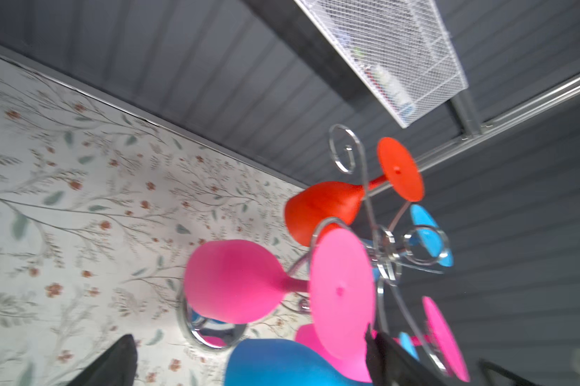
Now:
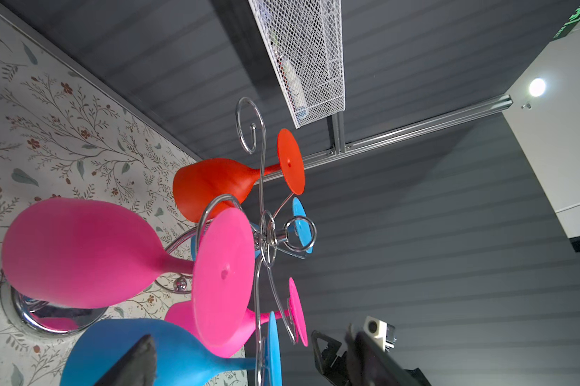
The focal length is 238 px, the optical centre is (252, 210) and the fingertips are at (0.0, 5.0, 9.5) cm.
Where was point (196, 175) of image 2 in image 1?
[302, 203]
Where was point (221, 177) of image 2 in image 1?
[326, 200]
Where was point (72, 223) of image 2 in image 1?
[220, 260]
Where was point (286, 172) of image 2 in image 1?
[395, 181]
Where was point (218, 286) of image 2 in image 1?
[335, 302]
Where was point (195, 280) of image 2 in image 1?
[313, 298]
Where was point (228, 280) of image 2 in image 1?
[345, 297]
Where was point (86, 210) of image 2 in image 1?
[226, 247]
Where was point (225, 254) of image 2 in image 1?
[337, 273]
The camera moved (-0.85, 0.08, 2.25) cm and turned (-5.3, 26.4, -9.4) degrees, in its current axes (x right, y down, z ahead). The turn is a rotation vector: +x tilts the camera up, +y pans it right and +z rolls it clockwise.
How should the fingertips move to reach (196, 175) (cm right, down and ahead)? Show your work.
Same point in image 1: (302, 203)
Lens distortion: small
Corrected for the turn = (302, 203) rotated by (5.3, -26.4, 9.4) degrees = (193, 180)
Shift in y = 180 − 175 = 5 px, too small to triangulate
Depth ≈ 31.6 cm
Right of the camera ≈ -7.5 cm
Down from the camera ≈ -4.3 cm
Offset = (right, down, depth) − fingertips = (-7.5, -4.3, 31.6) − (0.0, 5.0, 9.5) = (-7.5, -9.3, 22.1) cm
Between the fingers? no
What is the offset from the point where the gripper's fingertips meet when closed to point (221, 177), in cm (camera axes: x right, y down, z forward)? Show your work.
Same point in image 1: (326, 200)
Lens distortion: small
Corrected for the turn = (326, 200) rotated by (5.3, -26.4, 9.4) degrees = (217, 181)
Shift in x = 217 − 221 = -4 px, too small to triangulate
Depth ≈ 30.9 cm
Right of the camera ≈ -4.0 cm
Down from the camera ≈ -4.1 cm
Offset = (right, down, depth) − fingertips = (-4.0, -4.1, 30.9) − (0.0, 5.0, 9.5) = (-4.0, -9.1, 21.4) cm
Between the fingers? no
